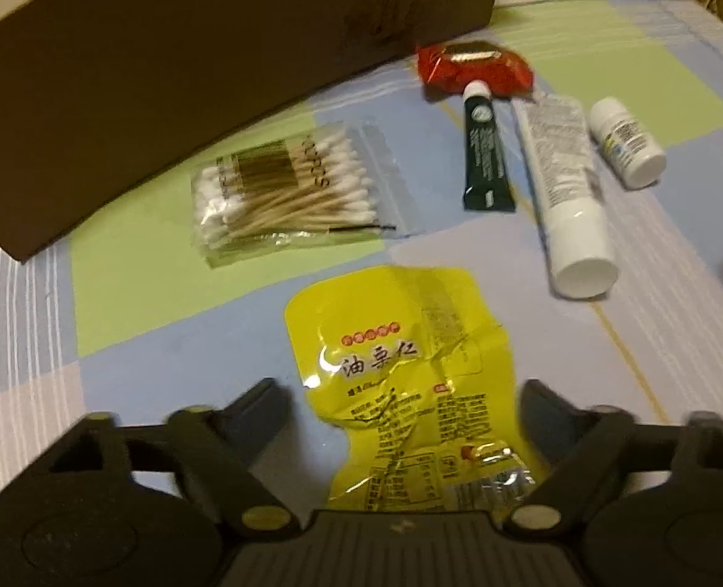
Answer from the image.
the surface at (478, 550) depth estimate = 5 cm.
true distance the surface at (492, 141) to the yellow snack packet at (411, 370) = 12 cm.
depth of the bottle at (627, 141) = 19 cm.
distance from camera to the yellow snack packet at (411, 370) = 15 cm.
3D dist the surface at (134, 352) to the bottle at (627, 141) = 25 cm.
the surface at (528, 579) distance from the surface at (561, 20) = 37 cm.
